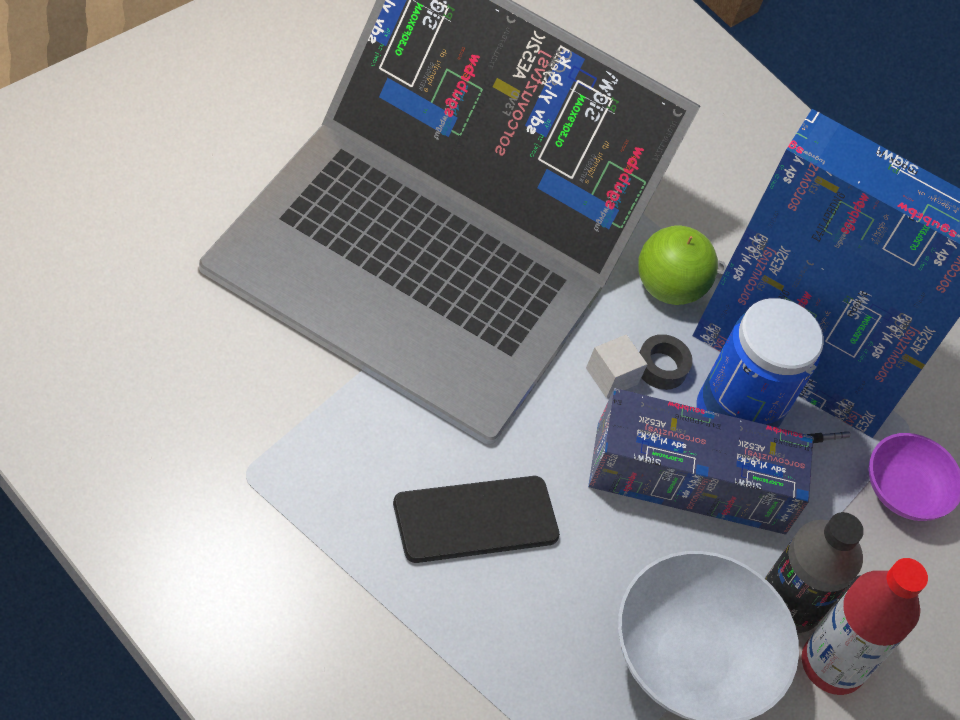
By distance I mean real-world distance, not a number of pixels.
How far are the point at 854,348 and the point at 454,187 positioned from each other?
0.423 m

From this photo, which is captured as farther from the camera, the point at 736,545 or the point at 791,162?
the point at 736,545

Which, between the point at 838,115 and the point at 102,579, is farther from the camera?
the point at 838,115

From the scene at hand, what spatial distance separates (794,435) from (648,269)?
0.223 metres

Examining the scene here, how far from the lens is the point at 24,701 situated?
2.208m

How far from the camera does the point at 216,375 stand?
63.70 inches

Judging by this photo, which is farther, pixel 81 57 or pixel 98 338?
pixel 81 57

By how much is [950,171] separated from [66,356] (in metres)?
1.847

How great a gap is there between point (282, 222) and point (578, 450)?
0.362 metres

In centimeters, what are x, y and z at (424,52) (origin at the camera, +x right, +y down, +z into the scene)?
(-5.4, -30.0, 172.9)

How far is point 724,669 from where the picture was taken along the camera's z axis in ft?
5.063

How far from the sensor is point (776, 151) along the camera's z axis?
74.65 inches

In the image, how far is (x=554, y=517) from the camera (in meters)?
1.591

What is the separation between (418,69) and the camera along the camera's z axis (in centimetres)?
173.6

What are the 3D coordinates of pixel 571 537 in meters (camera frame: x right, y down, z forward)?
(0.082, 0.159, 1.592)

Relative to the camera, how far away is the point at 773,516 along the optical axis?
1.611 m

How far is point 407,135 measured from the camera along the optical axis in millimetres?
1759

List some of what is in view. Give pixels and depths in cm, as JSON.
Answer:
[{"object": "box", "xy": [850, 266], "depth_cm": 156.2}, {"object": "block", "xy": [616, 365], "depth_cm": 165.8}]
